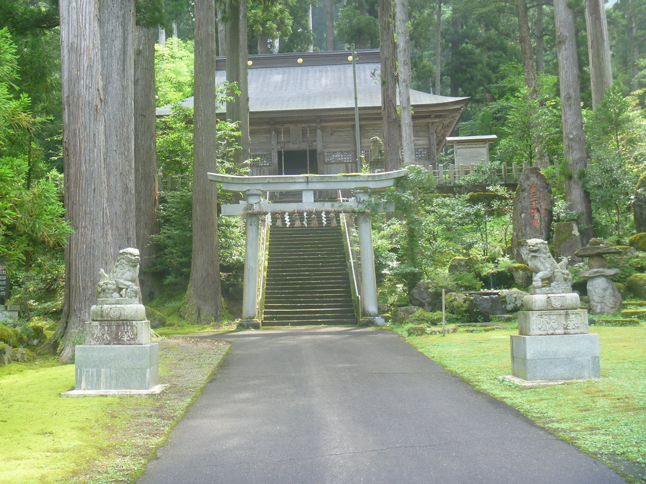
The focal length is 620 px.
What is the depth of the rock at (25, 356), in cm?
878.9
